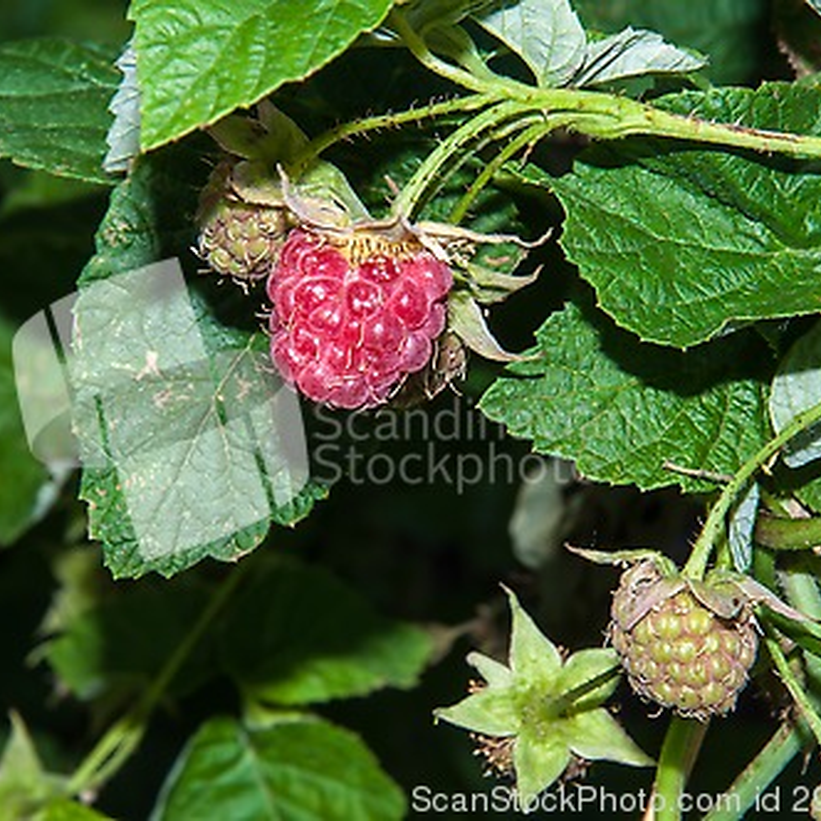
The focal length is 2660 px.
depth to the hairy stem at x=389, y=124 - 28.4 cm
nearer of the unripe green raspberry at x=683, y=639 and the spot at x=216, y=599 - The unripe green raspberry at x=683, y=639
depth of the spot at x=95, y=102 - 33.3 cm
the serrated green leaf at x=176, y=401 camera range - 30.1 cm
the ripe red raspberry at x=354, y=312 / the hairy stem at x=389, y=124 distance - 2.5 cm
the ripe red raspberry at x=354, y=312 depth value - 27.0 cm
